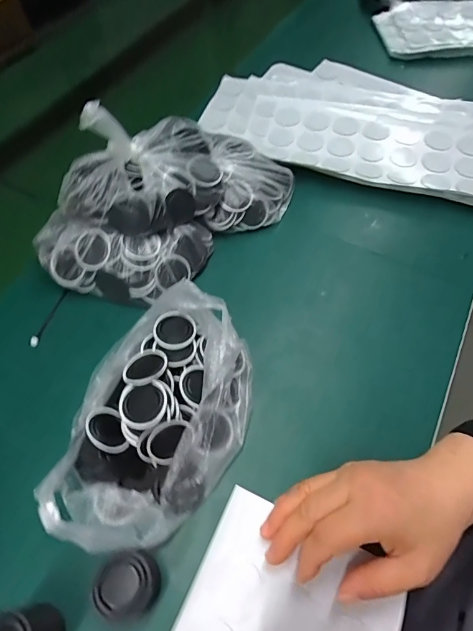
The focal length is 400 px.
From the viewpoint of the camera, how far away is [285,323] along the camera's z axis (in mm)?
417

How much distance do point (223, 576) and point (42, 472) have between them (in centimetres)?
22.3

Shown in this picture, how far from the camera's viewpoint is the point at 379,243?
455mm

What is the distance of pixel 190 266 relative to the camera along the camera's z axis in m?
0.420

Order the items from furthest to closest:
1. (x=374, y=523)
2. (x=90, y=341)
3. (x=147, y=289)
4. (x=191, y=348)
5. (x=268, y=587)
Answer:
1. (x=90, y=341)
2. (x=147, y=289)
3. (x=191, y=348)
4. (x=268, y=587)
5. (x=374, y=523)

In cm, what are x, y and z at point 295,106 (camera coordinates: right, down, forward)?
(8.6, -30.2, 57.0)

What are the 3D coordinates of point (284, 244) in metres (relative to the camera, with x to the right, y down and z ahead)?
(0.055, -0.082, 0.458)

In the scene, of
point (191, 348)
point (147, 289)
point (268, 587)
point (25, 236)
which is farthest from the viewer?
point (25, 236)

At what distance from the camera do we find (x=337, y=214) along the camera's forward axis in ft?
1.551

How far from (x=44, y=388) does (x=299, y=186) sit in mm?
374

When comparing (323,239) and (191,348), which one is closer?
(191,348)

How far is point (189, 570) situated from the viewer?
30.4 cm

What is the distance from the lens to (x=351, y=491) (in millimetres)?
268

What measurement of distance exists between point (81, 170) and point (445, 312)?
405mm

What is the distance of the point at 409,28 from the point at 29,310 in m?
0.776

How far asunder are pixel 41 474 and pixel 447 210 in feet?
1.798

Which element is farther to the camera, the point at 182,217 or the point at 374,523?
the point at 182,217

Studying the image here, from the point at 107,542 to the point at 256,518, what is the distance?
11.5cm

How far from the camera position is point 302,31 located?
34.79 inches

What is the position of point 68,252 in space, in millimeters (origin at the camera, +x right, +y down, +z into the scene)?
(-170, -64, 399)

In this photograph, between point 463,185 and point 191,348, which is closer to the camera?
point 191,348

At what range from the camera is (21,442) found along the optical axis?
40.7 centimetres

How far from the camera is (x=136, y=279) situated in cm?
39.7
